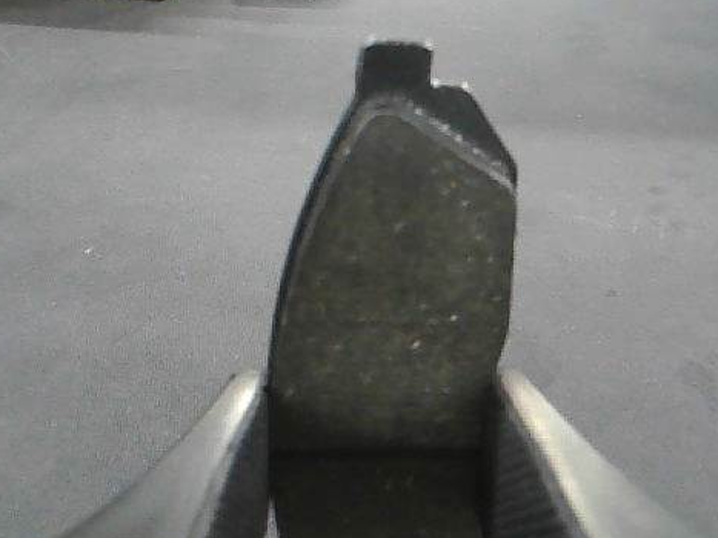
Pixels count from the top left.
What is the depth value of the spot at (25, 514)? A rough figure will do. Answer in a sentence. It's roughly 389 millimetres from the lens.
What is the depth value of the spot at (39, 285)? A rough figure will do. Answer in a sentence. It's roughly 529 millimetres from the lens.
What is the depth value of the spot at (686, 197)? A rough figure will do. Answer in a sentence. It's roughly 614 millimetres from the lens.
